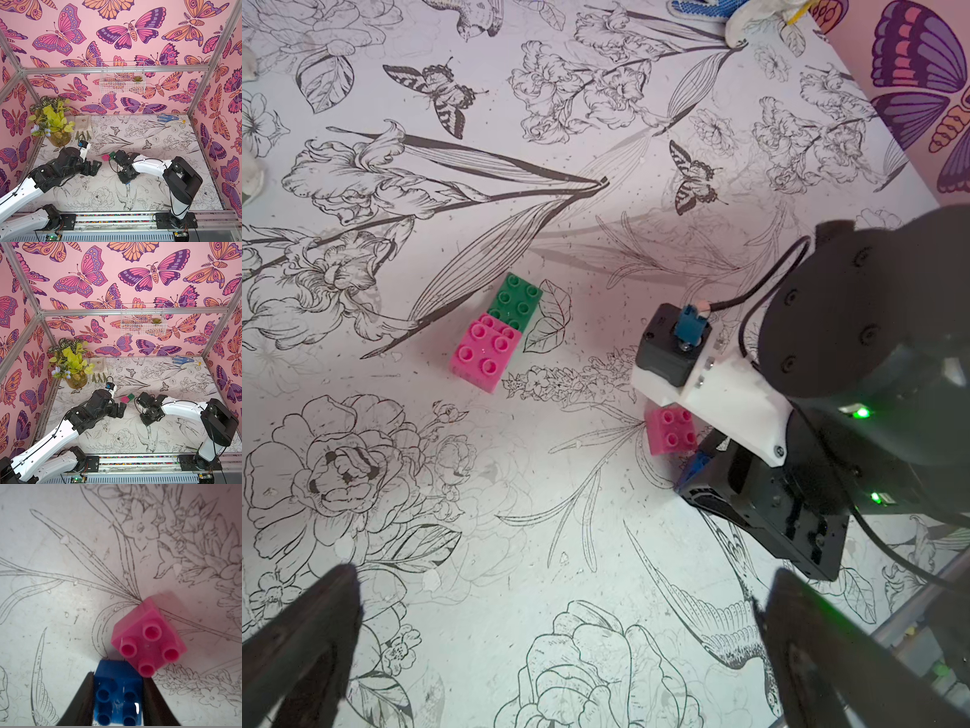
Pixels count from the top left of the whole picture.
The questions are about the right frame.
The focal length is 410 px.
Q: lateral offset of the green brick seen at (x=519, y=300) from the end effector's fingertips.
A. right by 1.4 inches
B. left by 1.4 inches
B
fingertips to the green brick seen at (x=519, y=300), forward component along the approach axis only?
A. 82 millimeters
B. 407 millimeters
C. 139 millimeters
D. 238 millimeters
D
